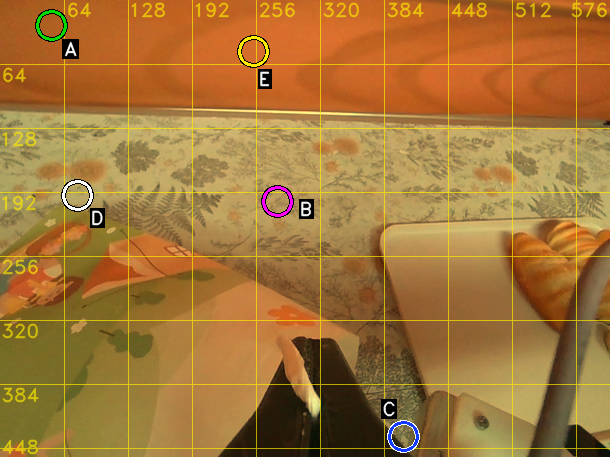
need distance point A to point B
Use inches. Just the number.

14.1

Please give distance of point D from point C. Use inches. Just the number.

17.3

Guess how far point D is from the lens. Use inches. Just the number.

17.2

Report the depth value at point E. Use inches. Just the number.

21.2

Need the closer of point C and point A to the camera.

point C

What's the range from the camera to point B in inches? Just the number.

19.0

